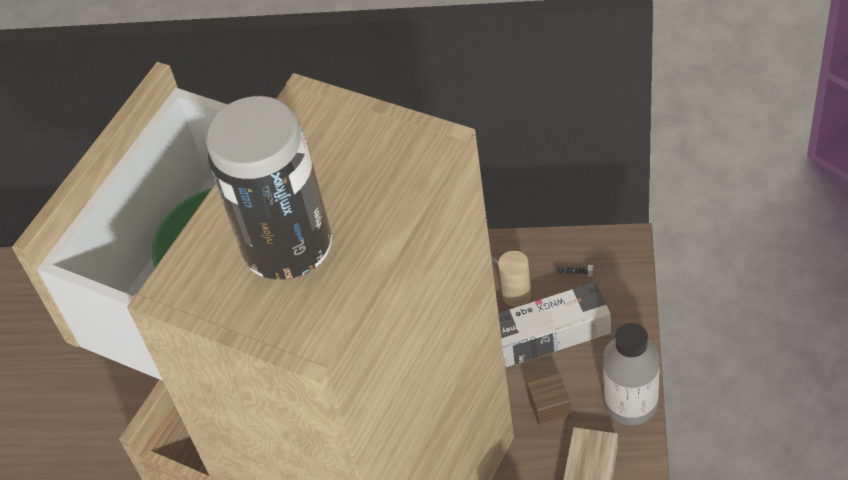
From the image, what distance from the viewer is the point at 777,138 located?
8.756 feet

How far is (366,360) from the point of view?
1.012 metres

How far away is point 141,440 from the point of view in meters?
1.327

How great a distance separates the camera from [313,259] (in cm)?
100.2

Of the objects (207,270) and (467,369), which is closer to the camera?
(207,270)

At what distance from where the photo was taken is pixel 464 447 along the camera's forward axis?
129.2 cm

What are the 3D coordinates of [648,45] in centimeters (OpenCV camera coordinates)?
(24.9, -21.6, 162.6)

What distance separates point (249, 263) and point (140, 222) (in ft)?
0.704

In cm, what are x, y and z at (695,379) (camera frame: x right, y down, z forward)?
(44.3, 22.8, 239.1)

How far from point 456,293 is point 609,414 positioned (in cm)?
35.7

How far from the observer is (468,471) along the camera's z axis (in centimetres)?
132.7

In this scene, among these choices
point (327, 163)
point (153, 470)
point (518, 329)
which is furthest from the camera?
point (518, 329)

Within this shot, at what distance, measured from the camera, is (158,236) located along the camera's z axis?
3.905ft

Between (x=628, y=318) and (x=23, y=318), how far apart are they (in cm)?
64.9

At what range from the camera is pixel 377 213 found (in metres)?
1.039

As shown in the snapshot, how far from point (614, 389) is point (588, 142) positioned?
458 millimetres
